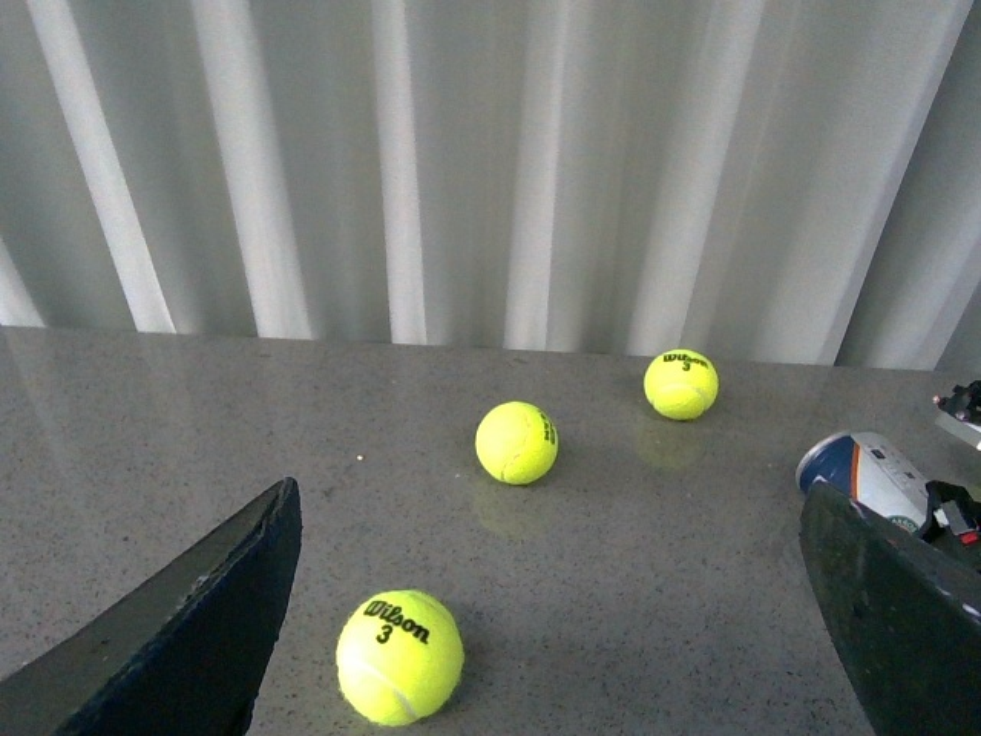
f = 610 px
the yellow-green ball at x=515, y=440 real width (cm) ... 6.6
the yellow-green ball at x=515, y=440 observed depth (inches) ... 18.9
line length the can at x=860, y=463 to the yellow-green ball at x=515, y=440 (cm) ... 24.3
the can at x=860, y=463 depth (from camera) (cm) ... 41.6
